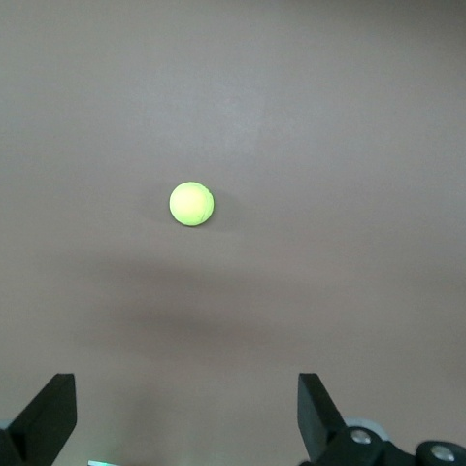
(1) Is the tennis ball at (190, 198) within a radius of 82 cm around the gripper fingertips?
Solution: yes
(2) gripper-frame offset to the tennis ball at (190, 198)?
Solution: left: 2.1 cm, up: 8.4 cm and forward: 39.9 cm
